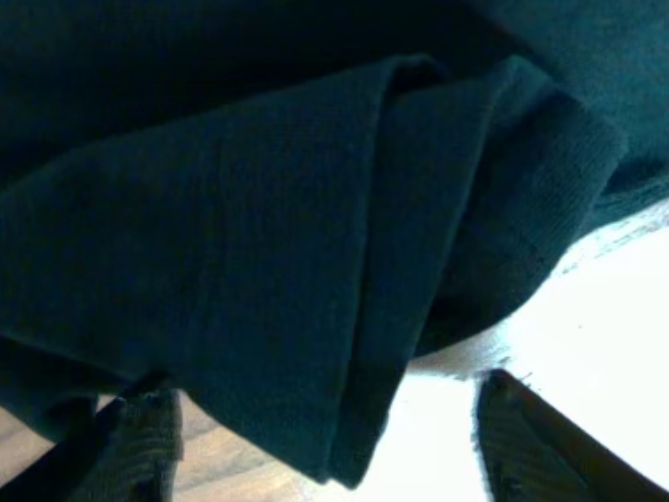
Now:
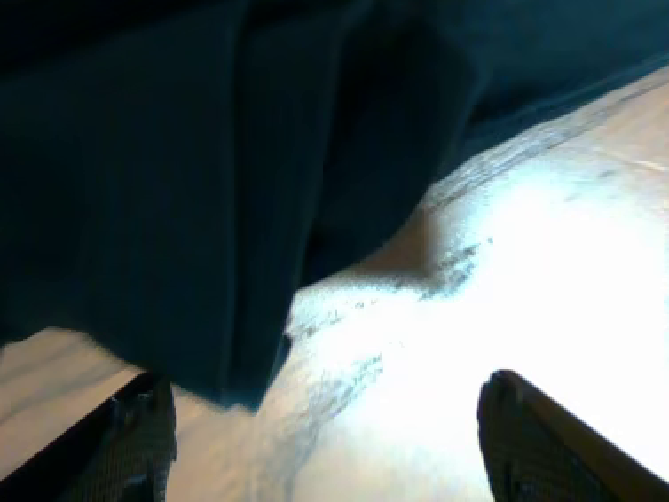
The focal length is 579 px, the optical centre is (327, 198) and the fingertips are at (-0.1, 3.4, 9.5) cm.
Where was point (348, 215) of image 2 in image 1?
[476, 277]
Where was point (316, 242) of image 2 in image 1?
[440, 304]
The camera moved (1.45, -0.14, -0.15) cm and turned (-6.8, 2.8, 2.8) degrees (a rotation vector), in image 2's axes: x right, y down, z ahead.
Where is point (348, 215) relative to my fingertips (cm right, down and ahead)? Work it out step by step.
In image 1: (476, 277)
Lens distortion: small
With the camera's turn undone = (476, 277) rotated by (6.8, -2.8, -2.8) degrees = (447, 201)
Shift in x = 447 − 348 = 99 px
Pixels from centre = 447 − 327 = 120 px
Depth = (focal length × move right − pixels from centre × move ahead) ÷ shift = (579 × 1.45 − 120 × (-0.15)) ÷ 99 = (839.55 − (-18)) ÷ 99 = 857.55 ÷ 99 = 8.7 cm
Right of the camera = (x − centre x) × depth ÷ focal length = (348 − 327) × 8.7 ÷ 579 = 0.3 cm
Down from the camera = (y − centre y) × depth ÷ focal length = (215 − 198) × 8.7 ÷ 579 = 0.3 cm
Offset = (right, down, depth) − fingertips = (0.3, 0.3, 8.7) − (-0.1, 3.4, 9.5) = (0.4, -3.1, -0.8) cm
Between the fingers? no
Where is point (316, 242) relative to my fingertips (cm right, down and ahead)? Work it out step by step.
In image 1: (440, 304)
Lens distortion: small
With the camera's turn undone = (440, 304) rotated by (6.8, -2.8, -2.8) degrees = (413, 229)
Shift in x = 413 − 316 = 97 px
Pixels from centre = 413 − 327 = 86 px
Depth = (focal length × move right − pixels from centre × move ahead) ÷ shift = (579 × 1.45 − 86 × (-0.15)) ÷ 97 = (839.55 − (-12.9)) ÷ 97 = 852.45 ÷ 97 = 8.8 cm
Right of the camera = (x − centre x) × depth ÷ focal length = (316 − 327) × 8.8 ÷ 579 = -0.2 cm
Down from the camera = (y − centre y) × depth ÷ focal length = (242 − 198) × 8.8 ÷ 579 = 0.7 cm
Offset = (right, down, depth) − fingertips = (-0.2, 0.7, 8.8) − (-0.1, 3.4, 9.5) = (-0.1, -2.7, -0.7) cm
Between the fingers? no
